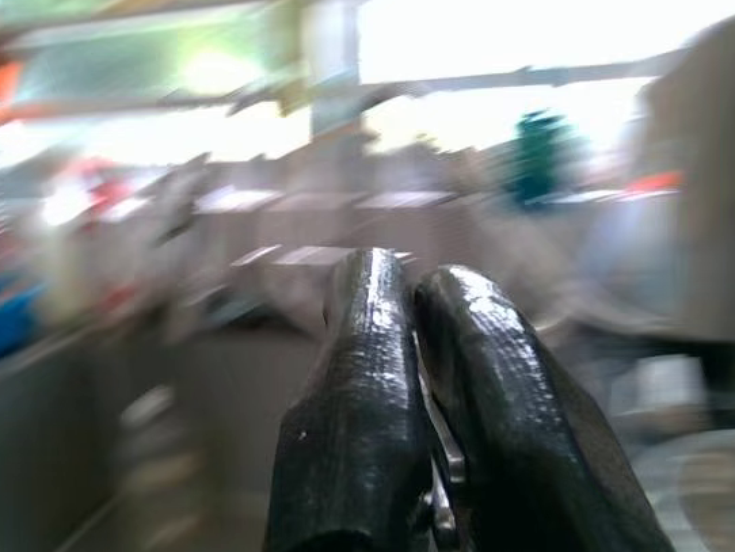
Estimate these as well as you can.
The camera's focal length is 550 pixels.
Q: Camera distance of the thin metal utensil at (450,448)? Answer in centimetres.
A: 6.7 cm
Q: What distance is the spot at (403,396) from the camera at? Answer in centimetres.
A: 6.1 cm
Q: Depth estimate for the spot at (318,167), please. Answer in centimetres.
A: 62.2 cm
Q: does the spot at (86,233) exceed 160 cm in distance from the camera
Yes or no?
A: no
